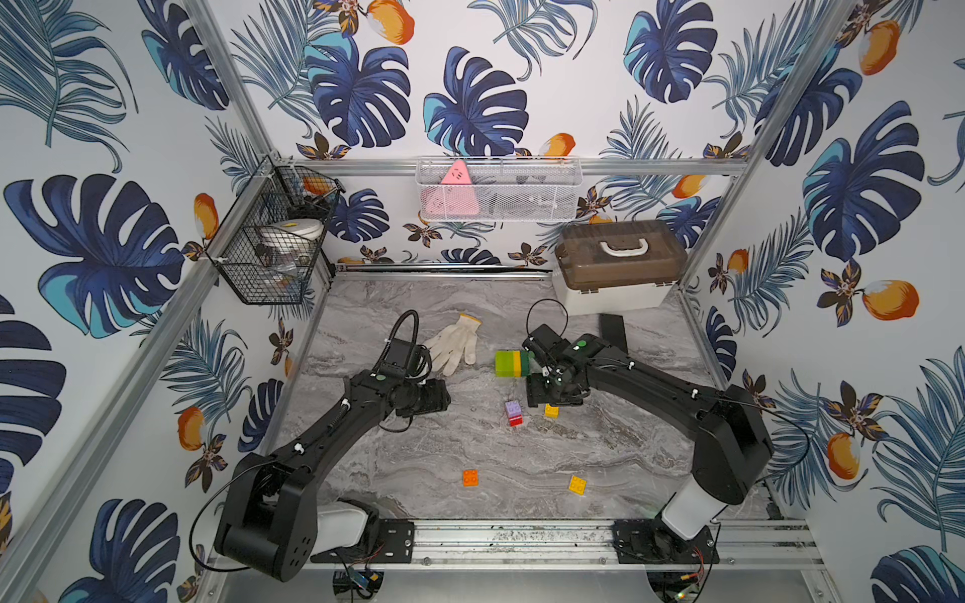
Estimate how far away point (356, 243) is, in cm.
123.2
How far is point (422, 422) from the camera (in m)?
0.927
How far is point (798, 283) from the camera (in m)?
0.816
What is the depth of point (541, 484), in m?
0.836
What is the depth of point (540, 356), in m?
0.705
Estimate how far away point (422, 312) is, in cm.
116.3
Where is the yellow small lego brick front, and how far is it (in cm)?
(577, 485), 82.8 cm
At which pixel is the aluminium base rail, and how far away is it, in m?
(379, 545), 0.750 m
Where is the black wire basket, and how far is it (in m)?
(269, 240), 0.818 m
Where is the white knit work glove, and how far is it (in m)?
(445, 349), 1.053 m
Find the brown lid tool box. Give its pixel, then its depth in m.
(596, 255), 1.014 m
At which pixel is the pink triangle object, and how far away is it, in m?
(456, 195), 0.885 m
